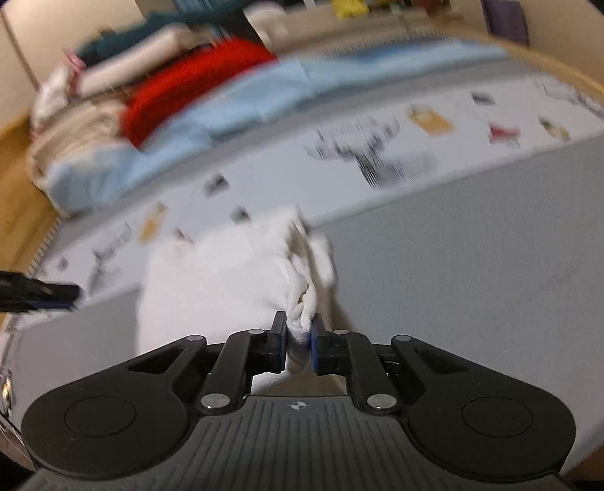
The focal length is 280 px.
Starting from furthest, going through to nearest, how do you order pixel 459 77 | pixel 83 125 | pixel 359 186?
1. pixel 83 125
2. pixel 459 77
3. pixel 359 186

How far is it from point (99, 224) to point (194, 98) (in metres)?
0.511

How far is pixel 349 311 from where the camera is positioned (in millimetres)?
289

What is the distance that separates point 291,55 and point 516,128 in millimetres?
1105

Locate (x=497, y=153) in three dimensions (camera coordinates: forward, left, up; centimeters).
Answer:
(34.9, -31.5, 15.7)

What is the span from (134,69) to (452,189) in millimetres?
1047

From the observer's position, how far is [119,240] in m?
0.616

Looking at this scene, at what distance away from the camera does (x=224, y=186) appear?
22.43 inches

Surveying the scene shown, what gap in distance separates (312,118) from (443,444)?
69.8 cm

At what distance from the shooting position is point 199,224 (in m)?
0.508

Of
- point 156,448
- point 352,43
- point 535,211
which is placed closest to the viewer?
point 156,448

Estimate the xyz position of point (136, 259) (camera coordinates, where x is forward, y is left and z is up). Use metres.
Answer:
(0.520, 0.338, -0.014)

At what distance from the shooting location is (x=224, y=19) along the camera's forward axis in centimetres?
72.1

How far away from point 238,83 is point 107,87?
1.806 ft

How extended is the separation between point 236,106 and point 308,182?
46.3 cm

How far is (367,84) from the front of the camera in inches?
26.17

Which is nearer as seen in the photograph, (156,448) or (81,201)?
(156,448)

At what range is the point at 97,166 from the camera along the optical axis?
31.00 inches

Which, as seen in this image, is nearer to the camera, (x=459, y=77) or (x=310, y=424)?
(x=310, y=424)

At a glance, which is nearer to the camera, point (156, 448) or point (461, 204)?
point (156, 448)

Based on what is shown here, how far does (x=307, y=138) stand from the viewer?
0.574 meters

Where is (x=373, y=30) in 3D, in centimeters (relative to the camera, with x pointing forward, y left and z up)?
(100.9, -35.5, 106.3)

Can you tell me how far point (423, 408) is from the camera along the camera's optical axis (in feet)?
0.169
